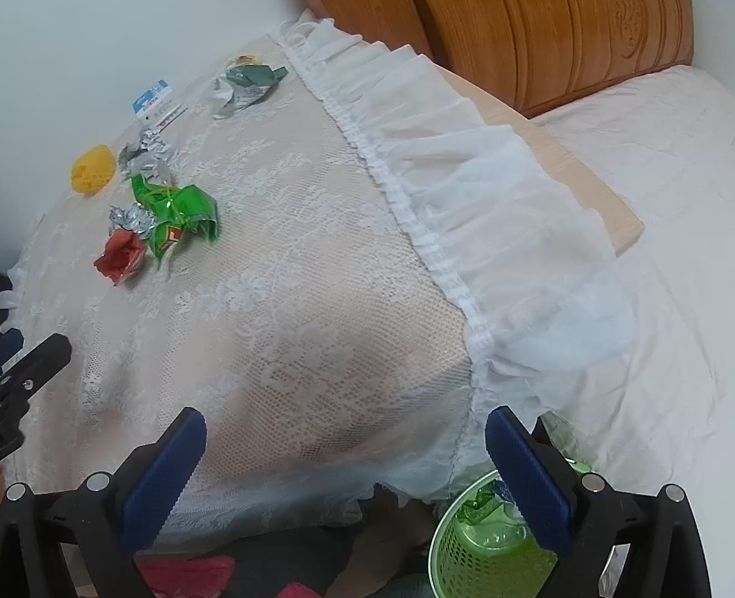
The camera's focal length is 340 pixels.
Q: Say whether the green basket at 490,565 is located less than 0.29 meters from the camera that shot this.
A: Nope
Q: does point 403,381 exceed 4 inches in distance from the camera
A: Yep
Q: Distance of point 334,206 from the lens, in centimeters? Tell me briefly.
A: Point 334,206 is at a depth of 21.3 centimeters.
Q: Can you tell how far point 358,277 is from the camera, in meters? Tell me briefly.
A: Seen from the camera, point 358,277 lies at a depth of 0.187 meters.
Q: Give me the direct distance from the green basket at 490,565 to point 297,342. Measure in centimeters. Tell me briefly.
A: Between the green basket at 490,565 and point 297,342, the distance is 61.5 centimeters.
